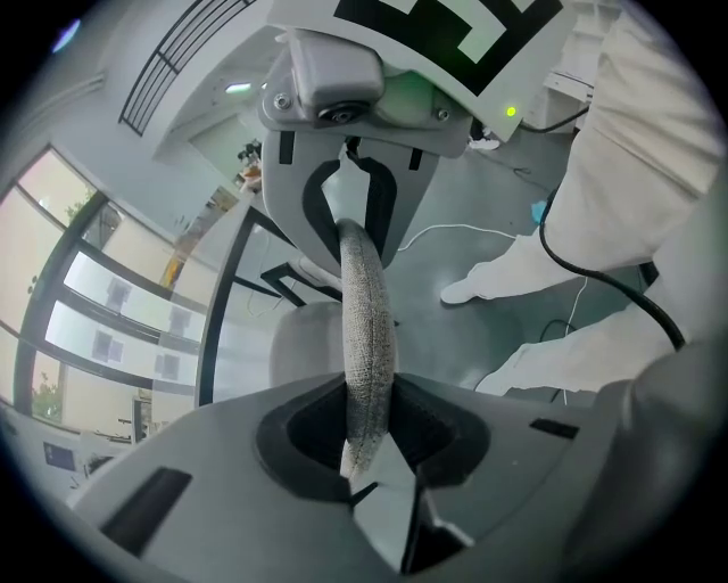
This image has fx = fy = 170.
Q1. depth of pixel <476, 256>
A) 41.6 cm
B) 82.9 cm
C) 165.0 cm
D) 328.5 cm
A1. B

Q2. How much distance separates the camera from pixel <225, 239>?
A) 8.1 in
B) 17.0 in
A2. B

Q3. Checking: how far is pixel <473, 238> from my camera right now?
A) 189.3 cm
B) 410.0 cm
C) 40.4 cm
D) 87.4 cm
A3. D

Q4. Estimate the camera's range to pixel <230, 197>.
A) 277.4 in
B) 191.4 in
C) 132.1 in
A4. C

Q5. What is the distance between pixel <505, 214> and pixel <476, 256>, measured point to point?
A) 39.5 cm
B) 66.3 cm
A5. A

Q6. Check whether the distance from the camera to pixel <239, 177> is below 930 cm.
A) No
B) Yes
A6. B

